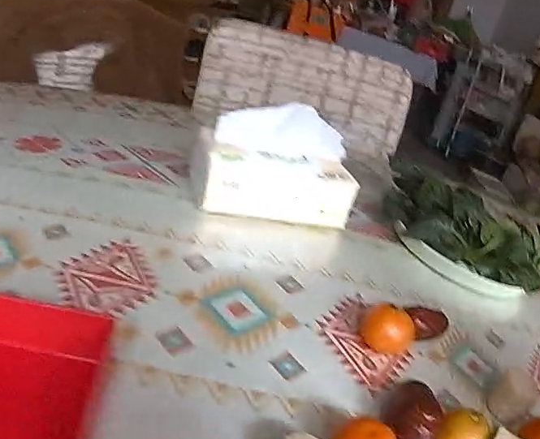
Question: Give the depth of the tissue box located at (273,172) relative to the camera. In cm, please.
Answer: Depth: 43 centimeters.

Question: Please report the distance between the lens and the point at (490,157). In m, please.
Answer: Estimated at 3.72 meters.

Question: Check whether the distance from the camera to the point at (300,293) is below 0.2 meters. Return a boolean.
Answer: False

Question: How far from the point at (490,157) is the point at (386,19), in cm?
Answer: Close to 148 centimeters.

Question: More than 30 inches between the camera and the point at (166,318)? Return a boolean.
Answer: False

